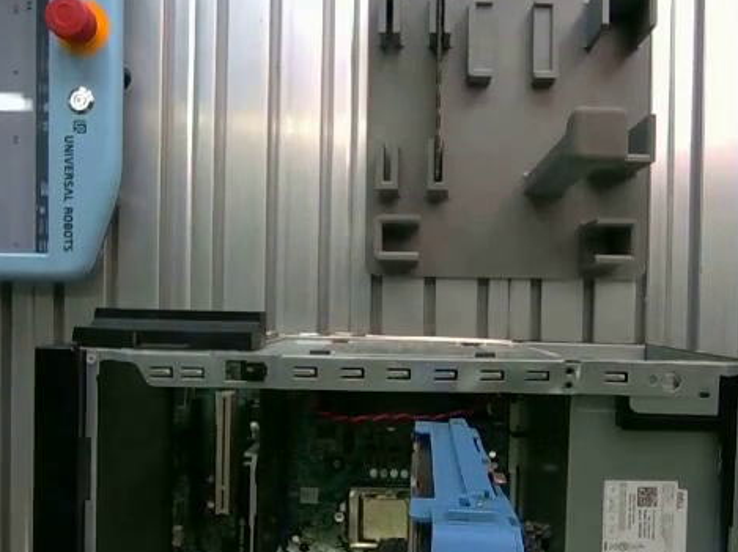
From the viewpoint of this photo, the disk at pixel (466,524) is 137 millimeters away.
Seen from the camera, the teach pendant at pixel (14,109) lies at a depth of 457 millimeters.
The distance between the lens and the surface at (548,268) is 452 millimeters.
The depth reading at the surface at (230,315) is 336 millimeters.
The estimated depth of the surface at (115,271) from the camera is 478 millimeters.
